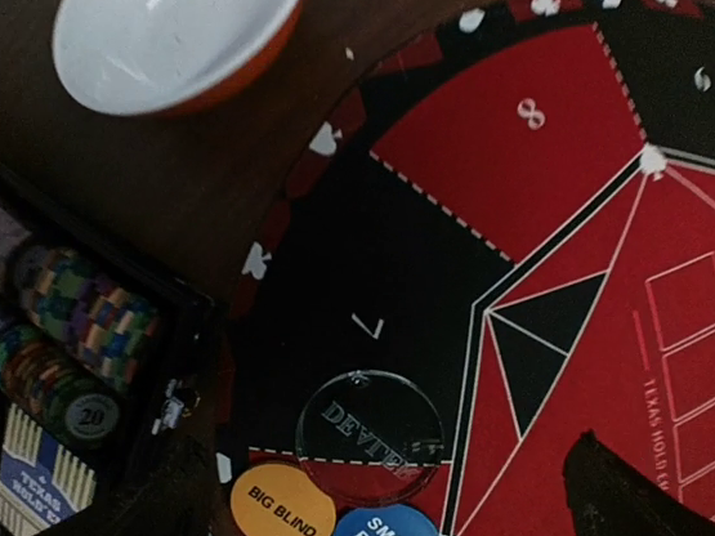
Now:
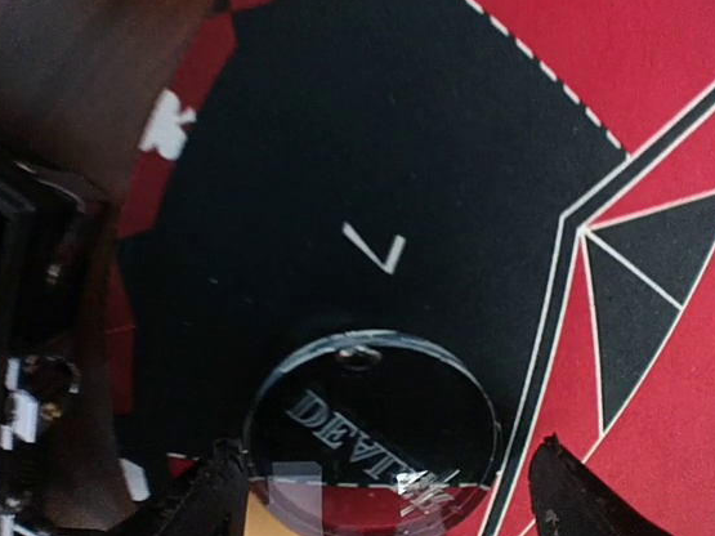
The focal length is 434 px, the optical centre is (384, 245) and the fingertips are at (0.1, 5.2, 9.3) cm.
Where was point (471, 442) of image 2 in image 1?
[426, 433]
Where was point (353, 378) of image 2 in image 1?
[357, 393]
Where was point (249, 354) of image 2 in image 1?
[301, 384]
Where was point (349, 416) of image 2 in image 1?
[355, 416]
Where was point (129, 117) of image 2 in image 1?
[234, 255]
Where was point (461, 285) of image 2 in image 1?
[417, 344]
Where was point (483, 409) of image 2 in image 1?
[432, 413]
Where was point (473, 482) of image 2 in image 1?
[432, 463]
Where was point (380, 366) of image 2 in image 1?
[372, 386]
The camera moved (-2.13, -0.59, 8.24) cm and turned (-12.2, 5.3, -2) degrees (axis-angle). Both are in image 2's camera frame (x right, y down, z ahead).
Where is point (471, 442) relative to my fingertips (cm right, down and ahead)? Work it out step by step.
In image 1: (426, 433)
Lens distortion: large, but it mostly cancels out here
Corrected for the turn = (426, 433) rotated by (12.2, -5.3, 2) degrees = (380, 331)
Disparity in y = 331 - 442 = -111 px
Pixels from centre = 331 - 245 = 86 px
Depth = (focal length * move down - pixels from centre * move ahead) / disparity = (434 * (-0.59) - 86 * 8.24) / (-111) = (-256.06 - 708.64) / (-111) = -964.7 / (-111) = 8.7 cm
Right of the camera ≈ 1.9 cm
Down from the camera ≈ 4.3 cm
From the fingertips = (right, down, depth) - fingertips = (1.9, 4.3, 8.7) - (0.1, 5.2, 9.3) = (1.8, -0.9, -0.6) cm
Between the fingers? maybe
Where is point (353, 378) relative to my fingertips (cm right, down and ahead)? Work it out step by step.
In image 1: (357, 393)
Lens distortion: small
Corrected for the turn = (357, 393) rotated by (12.2, -5.3, 2) degrees = (315, 295)
Disparity in y = 295 - 378 = -83 px
Pixels from centre = 295 - 245 = 50 px
Depth = (focal length * move down - pixels from centre * move ahead) / disparity = (434 * (-0.59) - 50 * 8.24) / (-83) = (-256.06 - 412) / (-83) = -668.06 / (-83) = 8.0 cm
Right of the camera = (x - centre x) * depth / focal length = (353 - 384) * 8.0 / 434 = -0.6 cm
Down from the camera = (y - centre y) * depth / focal length = (378 - 245) * 8.0 / 434 = 2.5 cm
From the fingertips = (right, down, depth) - fingertips = (-0.6, 2.5, 8.0) - (0.1, 5.2, 9.3) = (-0.7, -2.7, -1.3) cm
Between the fingers? no
